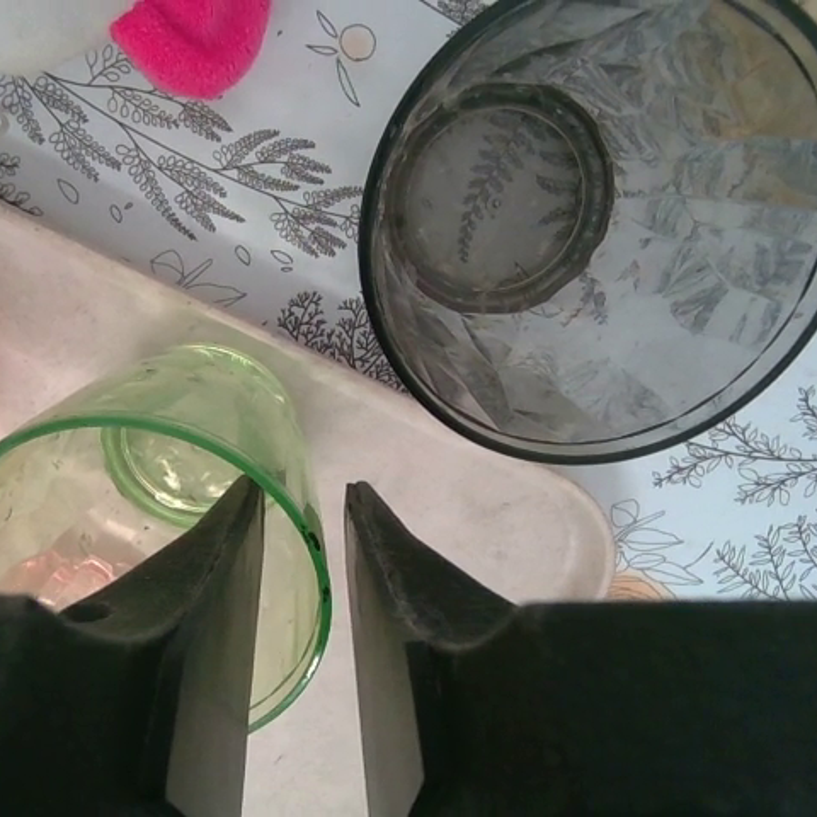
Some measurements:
Prompt: Which of the image's two halves, left or right, should you print if you want the plush toy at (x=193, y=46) in the print?
Response: Left.

Prompt: If x were measured leftward from the right edge, which of the plush toy and the image centre would have the higher x, the centre or the object?
Response: The object.

